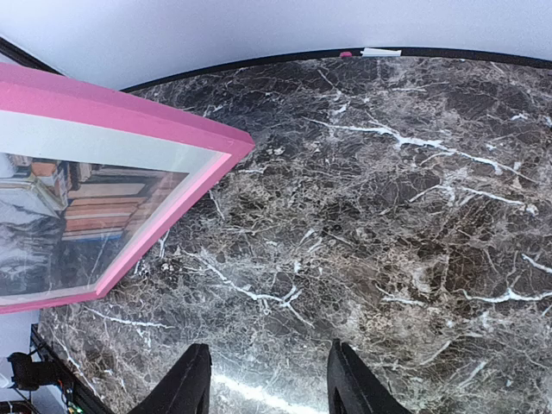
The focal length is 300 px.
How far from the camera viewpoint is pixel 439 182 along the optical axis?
310mm

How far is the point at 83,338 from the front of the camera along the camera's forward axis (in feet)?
1.685

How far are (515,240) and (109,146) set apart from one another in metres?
0.415

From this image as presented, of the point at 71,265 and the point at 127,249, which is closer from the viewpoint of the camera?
the point at 71,265

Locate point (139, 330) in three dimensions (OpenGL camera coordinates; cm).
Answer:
(-22.3, -21.3, -44.8)

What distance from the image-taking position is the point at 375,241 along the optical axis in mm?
328

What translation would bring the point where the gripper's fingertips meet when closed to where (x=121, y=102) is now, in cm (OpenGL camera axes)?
(-10.0, 12.3, -8.1)

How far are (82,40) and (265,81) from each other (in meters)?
0.437

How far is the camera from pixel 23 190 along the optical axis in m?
0.182

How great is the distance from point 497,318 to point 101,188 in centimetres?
42.8

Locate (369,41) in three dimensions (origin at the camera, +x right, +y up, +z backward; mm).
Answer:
(159, 259, -395)

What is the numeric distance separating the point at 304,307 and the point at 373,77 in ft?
1.083

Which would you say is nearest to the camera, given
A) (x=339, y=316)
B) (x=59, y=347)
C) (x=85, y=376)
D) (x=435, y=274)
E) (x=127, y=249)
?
(x=435, y=274)

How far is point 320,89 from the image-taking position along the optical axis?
1.356 ft

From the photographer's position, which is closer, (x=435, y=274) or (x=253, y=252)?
(x=435, y=274)

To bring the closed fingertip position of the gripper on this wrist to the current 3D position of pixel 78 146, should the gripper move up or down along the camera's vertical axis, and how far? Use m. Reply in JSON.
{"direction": "up", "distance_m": 0.097}

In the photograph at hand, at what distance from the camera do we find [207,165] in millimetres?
305

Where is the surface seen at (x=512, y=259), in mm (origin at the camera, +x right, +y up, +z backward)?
(275, -58, -250)

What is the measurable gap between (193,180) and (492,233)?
13.69 inches

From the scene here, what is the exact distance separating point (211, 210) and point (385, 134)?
27.1 centimetres

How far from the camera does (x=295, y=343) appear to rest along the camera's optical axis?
33.6 centimetres

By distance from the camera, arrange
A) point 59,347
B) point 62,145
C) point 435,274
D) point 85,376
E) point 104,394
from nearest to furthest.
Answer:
point 62,145 → point 435,274 → point 104,394 → point 85,376 → point 59,347

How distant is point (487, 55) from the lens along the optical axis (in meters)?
0.311

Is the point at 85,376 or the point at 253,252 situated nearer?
the point at 253,252

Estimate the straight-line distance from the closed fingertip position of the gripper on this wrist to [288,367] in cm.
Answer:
28.0

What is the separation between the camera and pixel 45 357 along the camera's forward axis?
0.561 m

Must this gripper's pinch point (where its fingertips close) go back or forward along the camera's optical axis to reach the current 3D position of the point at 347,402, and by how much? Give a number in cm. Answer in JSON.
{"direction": "back", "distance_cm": 2.3}
